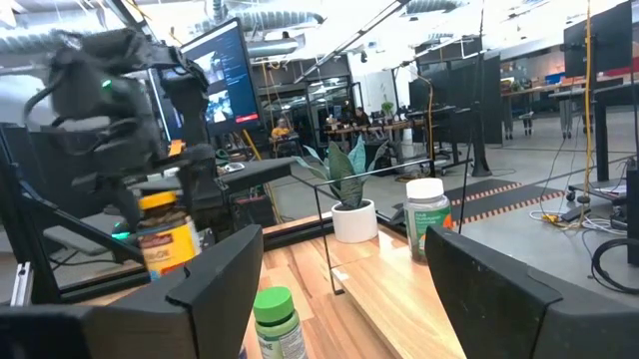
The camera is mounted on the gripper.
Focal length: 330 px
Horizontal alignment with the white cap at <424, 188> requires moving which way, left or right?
Right.
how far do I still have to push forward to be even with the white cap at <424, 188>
Approx. 319 mm.
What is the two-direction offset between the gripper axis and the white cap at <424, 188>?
136 mm to the right / 111 mm down.
